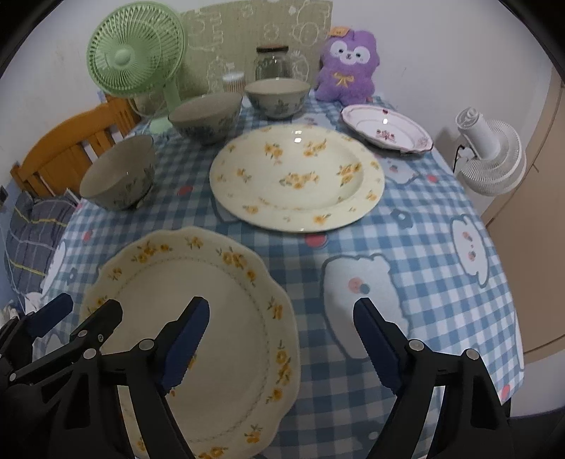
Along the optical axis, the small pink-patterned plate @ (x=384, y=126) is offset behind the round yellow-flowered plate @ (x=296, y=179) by 9 centimetres.
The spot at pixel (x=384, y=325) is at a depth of 8 centimetres.
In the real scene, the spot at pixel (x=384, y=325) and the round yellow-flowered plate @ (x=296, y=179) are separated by 22 centimetres, point to point.
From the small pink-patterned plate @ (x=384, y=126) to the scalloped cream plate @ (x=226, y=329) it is 44 centimetres.
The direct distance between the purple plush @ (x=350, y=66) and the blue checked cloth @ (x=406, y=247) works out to 41 centimetres.
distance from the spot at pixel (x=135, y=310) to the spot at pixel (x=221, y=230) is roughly 13 centimetres
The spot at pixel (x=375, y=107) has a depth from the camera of 36 centimetres.
